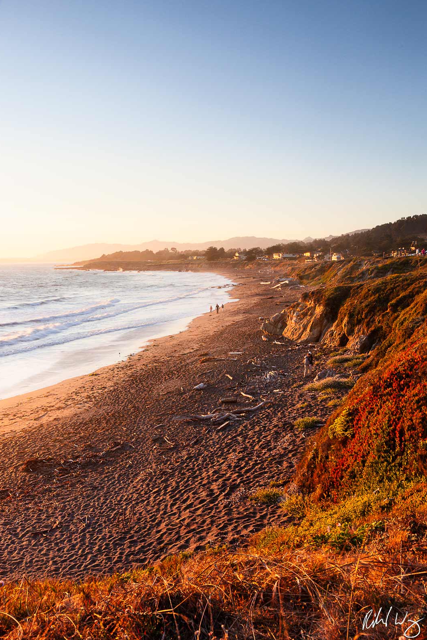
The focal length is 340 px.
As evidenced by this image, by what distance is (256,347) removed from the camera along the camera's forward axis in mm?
22308

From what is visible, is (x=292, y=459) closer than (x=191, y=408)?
Yes

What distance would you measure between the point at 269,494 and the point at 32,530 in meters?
5.66

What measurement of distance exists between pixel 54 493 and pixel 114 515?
2.41 meters

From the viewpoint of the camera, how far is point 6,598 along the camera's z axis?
374cm

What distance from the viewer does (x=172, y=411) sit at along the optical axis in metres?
14.1

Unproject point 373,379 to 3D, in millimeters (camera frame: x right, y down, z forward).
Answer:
(3974, 1479, 8490)

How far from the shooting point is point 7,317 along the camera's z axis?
1756 inches

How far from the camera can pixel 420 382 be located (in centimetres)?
672

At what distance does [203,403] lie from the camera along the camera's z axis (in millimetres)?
14502

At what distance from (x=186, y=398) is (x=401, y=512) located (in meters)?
11.3

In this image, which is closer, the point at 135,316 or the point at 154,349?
the point at 154,349

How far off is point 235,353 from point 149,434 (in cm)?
1005

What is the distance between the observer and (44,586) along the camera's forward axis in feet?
15.6

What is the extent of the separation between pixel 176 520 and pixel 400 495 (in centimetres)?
482

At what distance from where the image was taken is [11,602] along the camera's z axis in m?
3.54

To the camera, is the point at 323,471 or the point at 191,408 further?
the point at 191,408

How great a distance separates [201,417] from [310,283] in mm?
53706

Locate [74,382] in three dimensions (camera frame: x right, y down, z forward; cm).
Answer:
(-813, 366, 1990)

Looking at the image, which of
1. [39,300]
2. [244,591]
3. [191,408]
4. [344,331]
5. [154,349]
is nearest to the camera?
[244,591]

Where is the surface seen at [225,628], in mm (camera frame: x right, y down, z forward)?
(104, 2609, 2873)

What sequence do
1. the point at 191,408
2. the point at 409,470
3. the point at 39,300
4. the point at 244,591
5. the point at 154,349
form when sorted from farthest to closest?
the point at 39,300 > the point at 154,349 > the point at 191,408 > the point at 409,470 > the point at 244,591

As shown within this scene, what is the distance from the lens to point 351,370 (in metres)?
15.4
